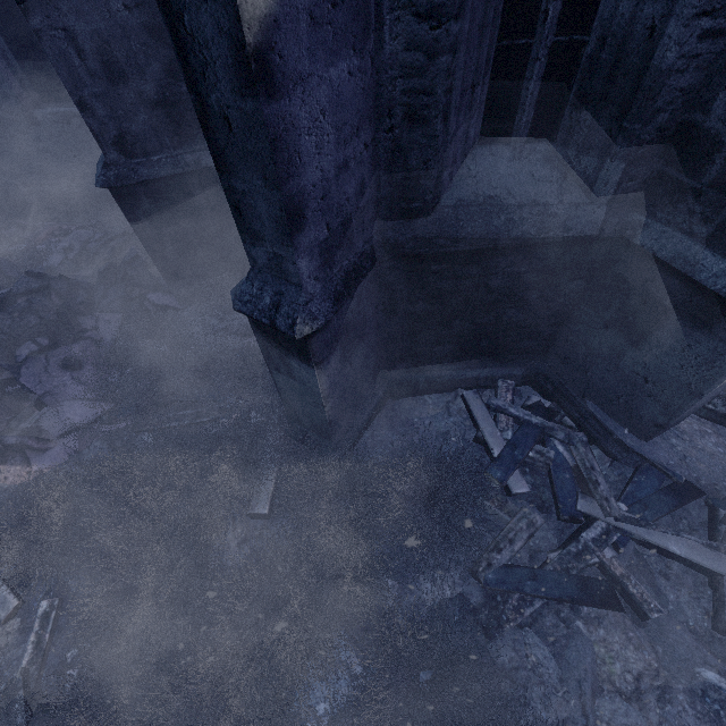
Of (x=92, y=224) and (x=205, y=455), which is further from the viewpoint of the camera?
(x=92, y=224)

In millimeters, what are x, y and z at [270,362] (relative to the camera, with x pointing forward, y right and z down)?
(3365, -857, -5)

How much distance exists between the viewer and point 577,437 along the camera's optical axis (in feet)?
13.8

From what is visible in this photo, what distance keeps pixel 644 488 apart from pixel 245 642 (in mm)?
4230

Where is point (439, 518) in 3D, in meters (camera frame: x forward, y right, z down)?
(3.70, 0.78, 1.59)

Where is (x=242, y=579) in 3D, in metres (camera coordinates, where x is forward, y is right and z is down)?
(3.42, -1.14, 2.04)

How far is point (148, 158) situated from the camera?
4.18 meters

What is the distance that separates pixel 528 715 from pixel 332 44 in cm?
483

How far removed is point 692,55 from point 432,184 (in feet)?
5.66

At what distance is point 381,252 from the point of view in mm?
3061

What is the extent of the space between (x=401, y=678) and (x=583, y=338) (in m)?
3.69

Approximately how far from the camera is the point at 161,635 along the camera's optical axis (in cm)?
316

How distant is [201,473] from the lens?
4070mm

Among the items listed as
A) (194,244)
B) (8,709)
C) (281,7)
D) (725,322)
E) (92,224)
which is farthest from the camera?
(92,224)

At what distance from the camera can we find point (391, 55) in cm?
217

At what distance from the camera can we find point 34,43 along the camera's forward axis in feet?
19.2

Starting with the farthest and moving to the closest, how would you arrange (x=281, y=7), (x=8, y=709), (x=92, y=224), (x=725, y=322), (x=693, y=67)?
(x=92, y=224) > (x=8, y=709) > (x=725, y=322) > (x=693, y=67) > (x=281, y=7)

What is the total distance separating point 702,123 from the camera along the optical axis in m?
2.52

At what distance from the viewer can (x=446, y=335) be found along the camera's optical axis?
4109mm

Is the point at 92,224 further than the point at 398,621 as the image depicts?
Yes

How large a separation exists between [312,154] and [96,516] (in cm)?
398

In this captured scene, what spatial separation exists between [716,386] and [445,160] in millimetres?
2853

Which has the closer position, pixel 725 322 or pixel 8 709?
pixel 725 322
